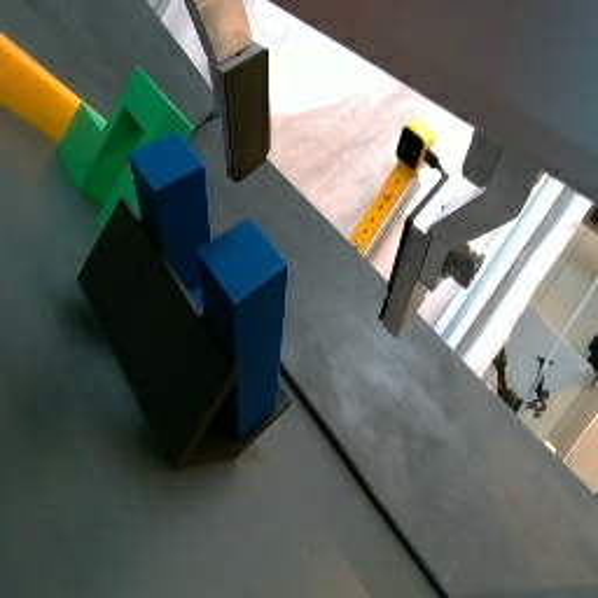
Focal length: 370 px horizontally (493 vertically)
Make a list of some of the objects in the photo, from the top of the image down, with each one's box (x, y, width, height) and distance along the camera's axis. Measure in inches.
yellow block: [0, 33, 82, 109], 13.3 in
green plastic block: [58, 68, 136, 161], 12.9 in
yellow metal bracket: [350, 121, 84, 136], 23.0 in
yellow block: [399, 121, 35, 50], 21.4 in
blue block: [131, 135, 79, 169], 7.4 in
black block holder: [79, 201, 211, 266], 7.2 in
blue block: [199, 220, 88, 219], 6.3 in

